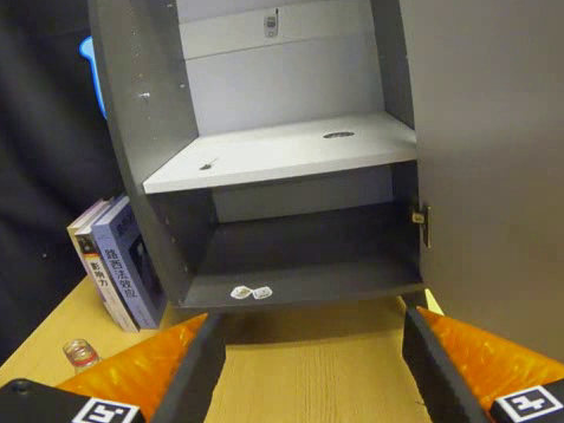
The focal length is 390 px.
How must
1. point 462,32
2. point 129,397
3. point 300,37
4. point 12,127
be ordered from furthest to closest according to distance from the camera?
point 12,127
point 300,37
point 462,32
point 129,397

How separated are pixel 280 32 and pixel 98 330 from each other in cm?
67.3

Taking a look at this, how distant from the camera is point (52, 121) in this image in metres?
0.736

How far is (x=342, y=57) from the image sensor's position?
1.793 feet

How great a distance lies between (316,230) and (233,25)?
1.338 feet

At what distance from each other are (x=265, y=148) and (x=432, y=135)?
21.2 cm

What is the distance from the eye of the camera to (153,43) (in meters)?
0.438

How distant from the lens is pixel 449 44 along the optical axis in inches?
10.42

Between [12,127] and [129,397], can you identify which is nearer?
[129,397]

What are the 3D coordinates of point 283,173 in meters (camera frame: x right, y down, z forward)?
(0.001, -0.046, 0.397)

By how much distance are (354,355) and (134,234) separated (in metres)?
0.392

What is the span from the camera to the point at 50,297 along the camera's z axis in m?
0.924

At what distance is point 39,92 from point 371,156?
0.771 metres

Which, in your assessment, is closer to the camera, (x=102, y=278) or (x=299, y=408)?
(x=299, y=408)

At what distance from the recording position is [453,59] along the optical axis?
0.878 feet

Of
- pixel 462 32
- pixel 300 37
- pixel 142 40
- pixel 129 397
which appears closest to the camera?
pixel 129 397

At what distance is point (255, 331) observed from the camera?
59.8 cm

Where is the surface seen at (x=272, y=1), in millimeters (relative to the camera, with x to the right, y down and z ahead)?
(-20, -373, 515)

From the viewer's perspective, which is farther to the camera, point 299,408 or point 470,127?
point 299,408

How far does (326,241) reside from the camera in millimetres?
603

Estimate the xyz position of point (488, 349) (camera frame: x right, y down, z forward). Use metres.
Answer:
(0.066, 0.055, 0.104)

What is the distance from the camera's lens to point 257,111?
58.8 cm

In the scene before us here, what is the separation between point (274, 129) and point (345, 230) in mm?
222
